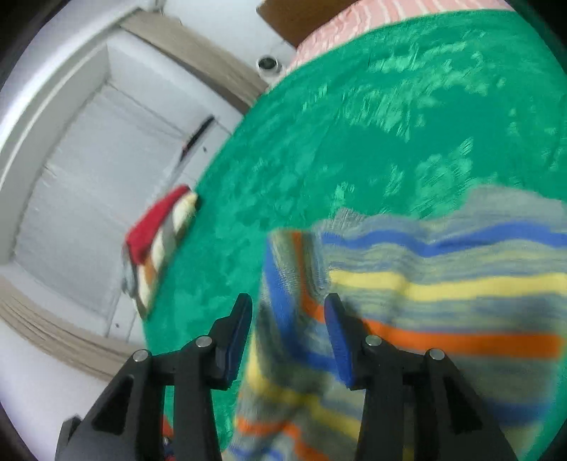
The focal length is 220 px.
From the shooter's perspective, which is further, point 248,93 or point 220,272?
point 248,93

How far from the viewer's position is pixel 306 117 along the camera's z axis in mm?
355

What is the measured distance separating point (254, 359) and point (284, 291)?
47 millimetres

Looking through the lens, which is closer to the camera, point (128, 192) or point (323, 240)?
point (323, 240)

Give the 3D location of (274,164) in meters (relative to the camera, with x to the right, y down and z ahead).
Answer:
(-0.023, -0.130, 0.341)

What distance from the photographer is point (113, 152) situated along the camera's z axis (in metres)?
1.566

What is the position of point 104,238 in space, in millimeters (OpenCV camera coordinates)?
(-1862, -51, 1609)

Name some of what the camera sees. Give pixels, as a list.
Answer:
- striped cloth [443, 294]

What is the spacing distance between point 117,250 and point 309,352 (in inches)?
93.24

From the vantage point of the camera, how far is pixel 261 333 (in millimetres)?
125

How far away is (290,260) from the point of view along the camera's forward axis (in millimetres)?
139

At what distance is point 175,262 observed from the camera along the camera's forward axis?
49.2 centimetres

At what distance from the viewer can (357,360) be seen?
6.8cm

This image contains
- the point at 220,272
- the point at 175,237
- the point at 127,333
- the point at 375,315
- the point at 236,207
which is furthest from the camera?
the point at 127,333

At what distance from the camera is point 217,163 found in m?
0.694

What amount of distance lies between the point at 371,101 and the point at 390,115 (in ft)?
0.207

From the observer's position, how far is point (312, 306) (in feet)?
0.441

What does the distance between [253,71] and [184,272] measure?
2214 millimetres
